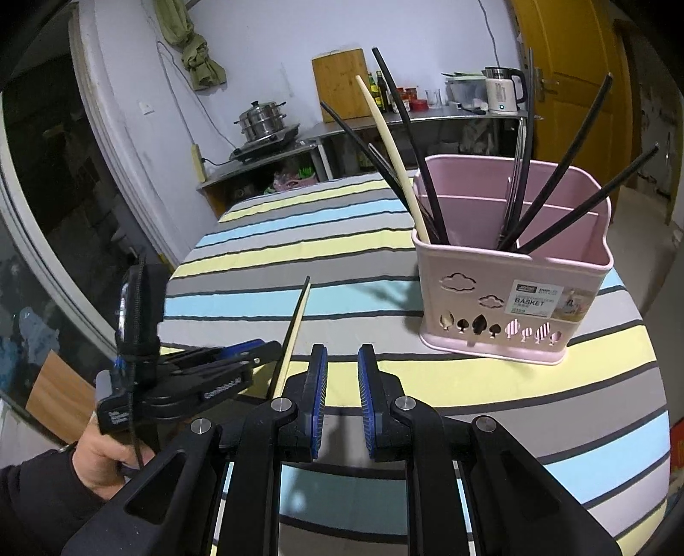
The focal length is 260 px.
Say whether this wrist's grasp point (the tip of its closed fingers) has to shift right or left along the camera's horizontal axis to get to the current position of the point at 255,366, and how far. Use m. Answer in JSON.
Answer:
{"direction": "left", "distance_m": 0.075}

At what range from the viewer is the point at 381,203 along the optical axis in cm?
43.9

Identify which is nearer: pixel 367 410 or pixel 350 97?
pixel 367 410

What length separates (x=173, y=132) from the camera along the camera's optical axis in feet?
3.422

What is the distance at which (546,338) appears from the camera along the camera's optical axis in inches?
6.32

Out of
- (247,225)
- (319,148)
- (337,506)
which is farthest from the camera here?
(319,148)

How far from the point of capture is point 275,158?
1131mm

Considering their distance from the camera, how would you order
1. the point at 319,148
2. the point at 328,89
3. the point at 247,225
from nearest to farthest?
the point at 247,225, the point at 319,148, the point at 328,89

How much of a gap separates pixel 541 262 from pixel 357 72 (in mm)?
1537

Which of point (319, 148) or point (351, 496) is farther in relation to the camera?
point (319, 148)

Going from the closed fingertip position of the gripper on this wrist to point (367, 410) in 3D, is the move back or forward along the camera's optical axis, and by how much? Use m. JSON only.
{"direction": "back", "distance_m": 0.048}

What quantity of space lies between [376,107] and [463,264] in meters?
0.113

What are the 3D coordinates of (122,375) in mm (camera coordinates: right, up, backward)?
(-132, -54, -112)

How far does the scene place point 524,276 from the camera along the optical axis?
0.443 feet

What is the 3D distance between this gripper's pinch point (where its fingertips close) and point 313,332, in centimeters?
15.0

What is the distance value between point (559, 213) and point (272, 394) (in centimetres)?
28.7

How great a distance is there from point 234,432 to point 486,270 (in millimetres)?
158

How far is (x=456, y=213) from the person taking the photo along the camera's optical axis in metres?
0.176

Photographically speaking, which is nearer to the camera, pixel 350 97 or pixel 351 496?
pixel 351 496

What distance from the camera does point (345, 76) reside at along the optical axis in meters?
1.144

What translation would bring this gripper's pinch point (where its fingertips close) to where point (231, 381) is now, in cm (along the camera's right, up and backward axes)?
(-7.4, -2.8, -3.2)

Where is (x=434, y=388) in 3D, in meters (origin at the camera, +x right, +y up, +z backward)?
(0.077, -0.083, -0.194)

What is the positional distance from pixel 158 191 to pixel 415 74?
5.046ft

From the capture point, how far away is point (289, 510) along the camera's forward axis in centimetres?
14.6

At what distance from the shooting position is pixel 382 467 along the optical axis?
0.521 feet

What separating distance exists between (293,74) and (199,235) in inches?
44.62

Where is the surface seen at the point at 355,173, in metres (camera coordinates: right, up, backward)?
(0.096, 0.667, -1.461)
